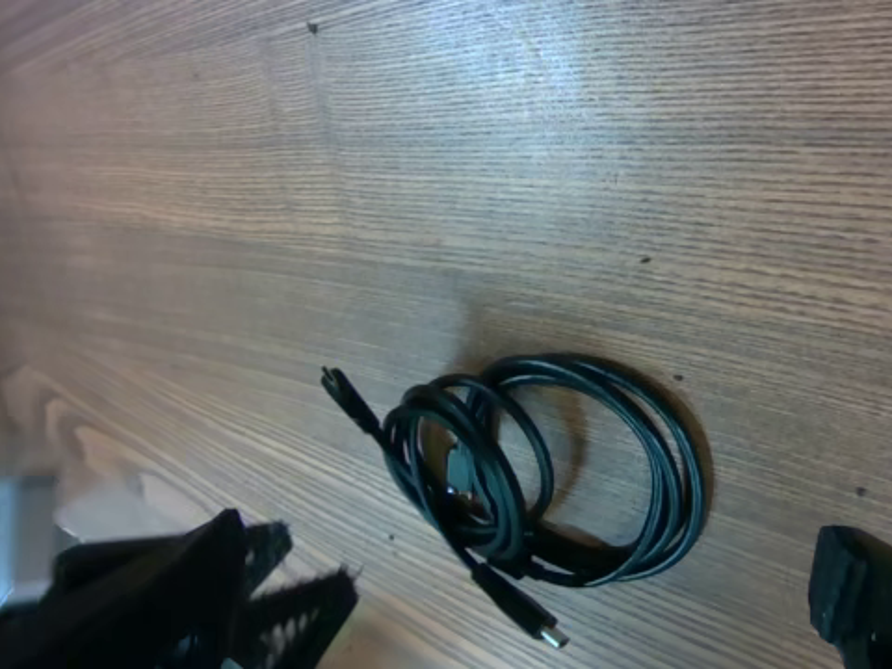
the black plug at pixel (519, 606) above/below tool axis (wrist cam): down 15.8 centimeters
lateral move to align with the black plug at pixel (519, 606): left 0.9 centimeters
the black plug at pixel (519, 606) depth along approach from the jaw tips: 12.7 centimeters
